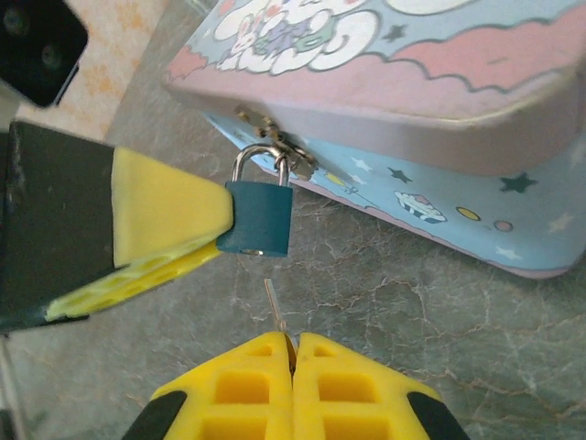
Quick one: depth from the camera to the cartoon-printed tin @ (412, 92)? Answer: 6.9 centimetres
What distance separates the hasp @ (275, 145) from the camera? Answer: 13.2 centimetres
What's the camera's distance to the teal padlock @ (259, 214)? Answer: 12.3 centimetres
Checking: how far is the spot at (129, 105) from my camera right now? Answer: 55.8 centimetres
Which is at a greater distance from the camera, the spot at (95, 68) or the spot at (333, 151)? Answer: the spot at (95, 68)
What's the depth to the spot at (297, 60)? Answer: 10.1 centimetres
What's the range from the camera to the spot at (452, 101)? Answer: 6.2 centimetres
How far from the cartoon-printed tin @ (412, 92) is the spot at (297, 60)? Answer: 4.4 centimetres
